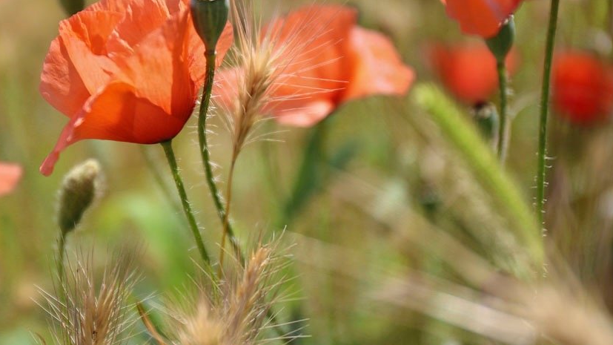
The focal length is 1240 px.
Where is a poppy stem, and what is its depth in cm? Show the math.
Pixel: (207, 158)
Edge pixels: (205, 51), (219, 263)
Size in pixels = √((219 - 205)² + (263 - 51)²) = 212 px
True size ≈ 5.3 cm
Depth = focal length × true size / size in pixels = 1240 × 5.3 / 212 = 31.0 cm
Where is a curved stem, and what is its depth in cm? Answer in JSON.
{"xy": [542, 171], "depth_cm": 32.2}
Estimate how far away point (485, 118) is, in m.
0.413
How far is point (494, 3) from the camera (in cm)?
30.0
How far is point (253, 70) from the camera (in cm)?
30.0
